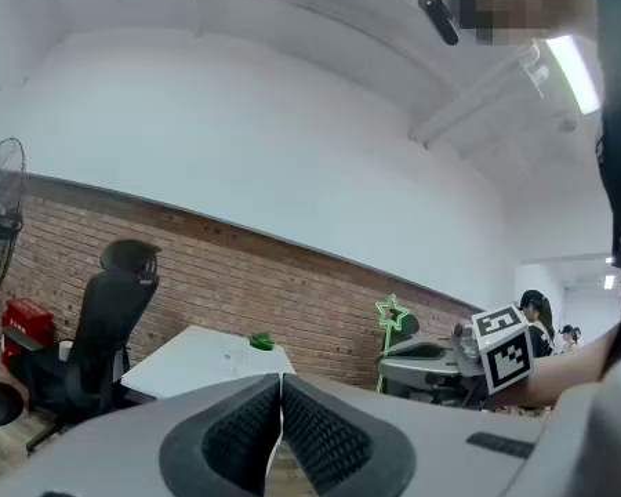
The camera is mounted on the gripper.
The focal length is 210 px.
Question: By how much does the camera's distance to the spot at (340, 126) exceed its distance to the spot at (210, 148)?
A: 0.4 meters
B: 0.8 meters
Answer: A

Question: How far is the spot at (334, 243) from the spot at (210, 148)?
A: 0.6 meters
B: 0.3 meters
C: 1.0 meters
Answer: C

Question: How far does the spot at (428, 187) sit from the spot at (340, 126)?
A: 1.4 meters
B: 1.0 meters
Answer: B

Question: how far past the spot at (334, 243) is the spot at (382, 135), depth-wise
A: 0.1 meters
B: 0.3 meters
C: 0.2 meters
D: 0.7 meters
Answer: B

Question: Distance between the spot at (170, 111) and the spot at (382, 135) please
A: 1.7 meters
B: 3.3 meters
C: 6.5 meters
Answer: A

Question: What's the distance to the spot at (170, 111) from the camera position?
A: 2.1 meters
B: 1.1 meters
Answer: B

